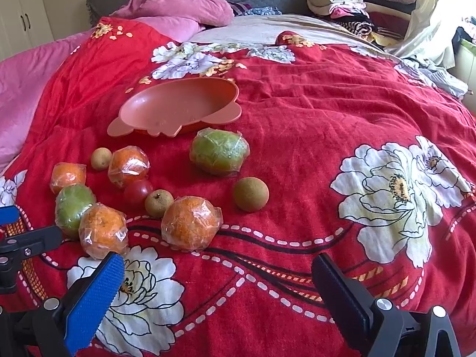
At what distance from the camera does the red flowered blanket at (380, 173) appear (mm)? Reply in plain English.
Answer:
In camera coordinates, the red flowered blanket at (380, 173) has a depth of 160 mm.
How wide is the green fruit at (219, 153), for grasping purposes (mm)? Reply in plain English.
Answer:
A grasp on the green fruit at (219, 153) requires a jaw opening of about 48 mm.
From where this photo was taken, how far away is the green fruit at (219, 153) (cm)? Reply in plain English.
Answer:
Seen from the camera, the green fruit at (219, 153) lies at a depth of 18.6 cm.
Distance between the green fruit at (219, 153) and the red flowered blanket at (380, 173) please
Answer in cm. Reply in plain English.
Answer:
The distance of the green fruit at (219, 153) from the red flowered blanket at (380, 173) is about 14.0 cm.
